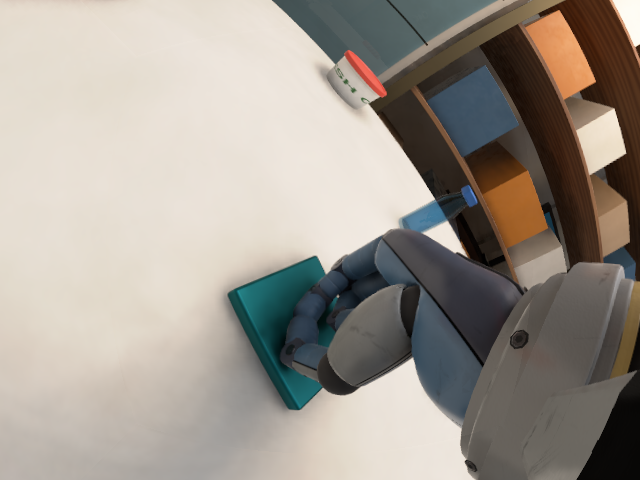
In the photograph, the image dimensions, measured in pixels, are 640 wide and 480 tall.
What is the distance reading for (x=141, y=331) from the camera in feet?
0.295

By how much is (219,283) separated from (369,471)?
0.160 metres

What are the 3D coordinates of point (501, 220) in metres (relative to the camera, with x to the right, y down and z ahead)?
(0.819, -0.088, 1.038)

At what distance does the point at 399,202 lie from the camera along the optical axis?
0.385m

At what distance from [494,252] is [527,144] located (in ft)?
3.120

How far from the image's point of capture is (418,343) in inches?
2.64

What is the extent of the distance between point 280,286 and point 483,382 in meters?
0.115

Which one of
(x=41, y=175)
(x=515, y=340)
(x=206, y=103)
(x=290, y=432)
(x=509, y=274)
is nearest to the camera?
(x=515, y=340)

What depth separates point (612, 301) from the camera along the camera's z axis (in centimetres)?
2.6

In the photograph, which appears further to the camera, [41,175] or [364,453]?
[364,453]

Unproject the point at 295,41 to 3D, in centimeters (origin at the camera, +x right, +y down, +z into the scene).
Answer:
(-4.4, -35.6, 39.7)

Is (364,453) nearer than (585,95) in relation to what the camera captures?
Yes

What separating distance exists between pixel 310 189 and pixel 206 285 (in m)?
0.129

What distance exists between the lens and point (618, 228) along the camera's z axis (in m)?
0.771

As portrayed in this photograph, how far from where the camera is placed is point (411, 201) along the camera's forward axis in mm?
437

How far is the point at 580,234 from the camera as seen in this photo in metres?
1.051

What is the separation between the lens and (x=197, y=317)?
112mm

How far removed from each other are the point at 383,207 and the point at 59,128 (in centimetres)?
32.2

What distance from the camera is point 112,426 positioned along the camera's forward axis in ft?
0.205

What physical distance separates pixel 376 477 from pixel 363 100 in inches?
19.26

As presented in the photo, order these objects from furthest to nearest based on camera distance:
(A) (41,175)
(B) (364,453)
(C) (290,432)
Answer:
1. (B) (364,453)
2. (C) (290,432)
3. (A) (41,175)

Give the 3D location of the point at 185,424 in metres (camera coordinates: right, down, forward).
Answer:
(-0.055, 0.076, 0.084)

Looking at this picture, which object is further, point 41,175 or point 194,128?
point 194,128
